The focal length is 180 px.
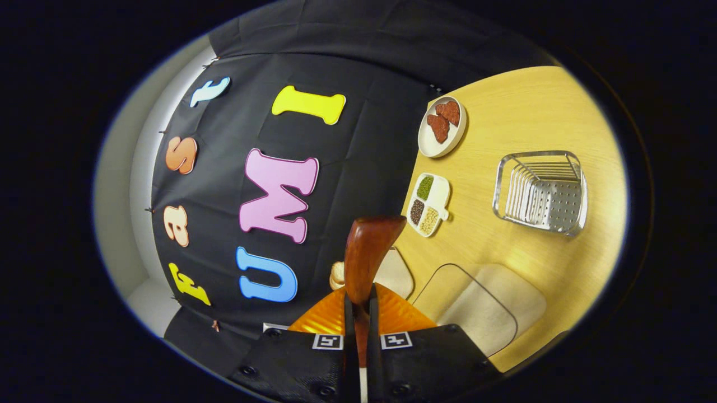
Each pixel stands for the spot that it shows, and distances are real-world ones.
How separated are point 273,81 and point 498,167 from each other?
88.7cm

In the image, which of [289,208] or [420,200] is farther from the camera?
[289,208]

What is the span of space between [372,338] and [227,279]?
0.941m

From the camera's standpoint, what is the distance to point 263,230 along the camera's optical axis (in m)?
0.655

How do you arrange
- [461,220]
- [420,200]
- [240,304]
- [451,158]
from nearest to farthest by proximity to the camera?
[461,220] → [451,158] → [420,200] → [240,304]

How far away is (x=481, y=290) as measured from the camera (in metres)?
0.205

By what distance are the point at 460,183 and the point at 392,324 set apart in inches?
13.97

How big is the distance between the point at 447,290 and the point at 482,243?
13.1 cm

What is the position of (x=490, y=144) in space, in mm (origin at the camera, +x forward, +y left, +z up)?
(251, -248, 132)

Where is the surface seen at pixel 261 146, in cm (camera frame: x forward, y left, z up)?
(59.3, 38.1, 26.1)

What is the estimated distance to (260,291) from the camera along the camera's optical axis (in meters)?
0.674

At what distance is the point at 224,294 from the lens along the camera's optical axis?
0.623m

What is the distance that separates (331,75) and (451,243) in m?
0.827

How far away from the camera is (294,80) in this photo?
0.556 m

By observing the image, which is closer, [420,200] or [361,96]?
[420,200]

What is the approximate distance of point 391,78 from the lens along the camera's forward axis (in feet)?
1.996

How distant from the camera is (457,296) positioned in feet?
0.834

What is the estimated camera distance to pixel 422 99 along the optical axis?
64.3 centimetres

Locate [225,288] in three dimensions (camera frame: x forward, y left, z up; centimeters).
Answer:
(63.1, 68.3, -48.0)

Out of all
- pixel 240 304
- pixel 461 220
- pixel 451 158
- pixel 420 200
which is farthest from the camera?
pixel 240 304

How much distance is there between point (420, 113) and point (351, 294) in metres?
0.800

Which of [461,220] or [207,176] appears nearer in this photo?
[461,220]

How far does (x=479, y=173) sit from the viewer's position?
0.936ft
